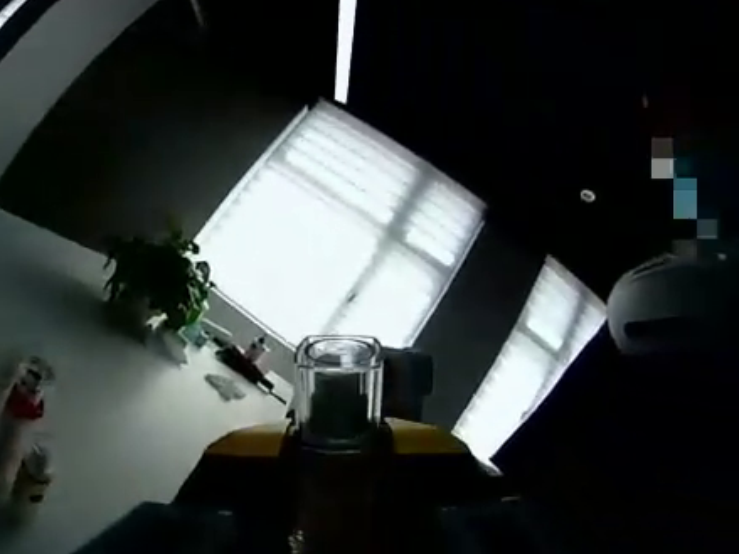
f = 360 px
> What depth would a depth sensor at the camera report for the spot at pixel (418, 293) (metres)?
~2.7 metres.
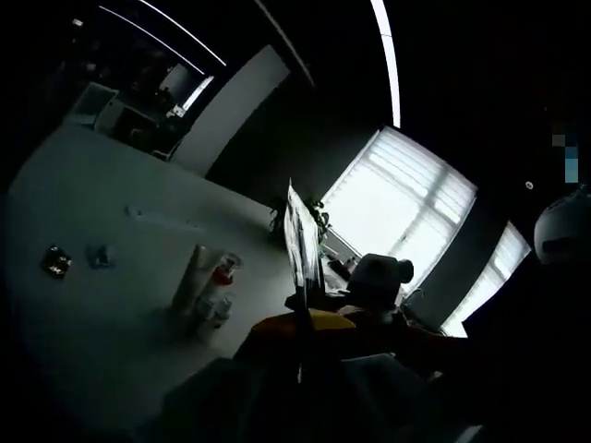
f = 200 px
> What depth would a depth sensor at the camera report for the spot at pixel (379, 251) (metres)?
~2.3 metres.
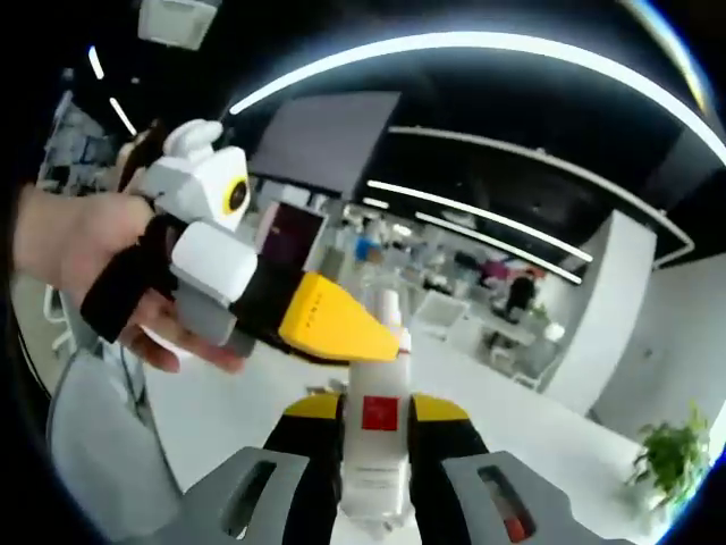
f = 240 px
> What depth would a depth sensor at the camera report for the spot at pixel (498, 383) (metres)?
~0.9 metres.
